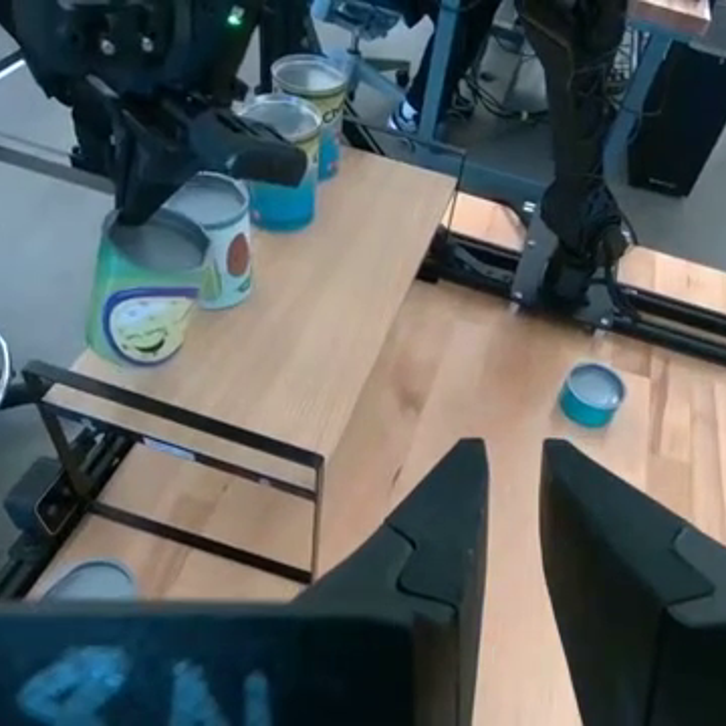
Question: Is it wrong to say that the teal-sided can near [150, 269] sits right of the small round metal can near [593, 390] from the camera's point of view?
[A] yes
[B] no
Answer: A

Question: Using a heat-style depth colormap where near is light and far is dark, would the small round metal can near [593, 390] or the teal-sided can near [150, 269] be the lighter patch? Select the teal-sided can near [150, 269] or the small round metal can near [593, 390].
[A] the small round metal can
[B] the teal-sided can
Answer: B

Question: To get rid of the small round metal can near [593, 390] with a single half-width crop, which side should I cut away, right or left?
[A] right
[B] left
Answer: A

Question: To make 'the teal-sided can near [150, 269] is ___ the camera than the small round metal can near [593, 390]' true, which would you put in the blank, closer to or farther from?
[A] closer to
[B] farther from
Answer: A

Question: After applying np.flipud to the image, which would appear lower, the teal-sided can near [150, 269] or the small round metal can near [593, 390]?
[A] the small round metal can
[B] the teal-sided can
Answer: B

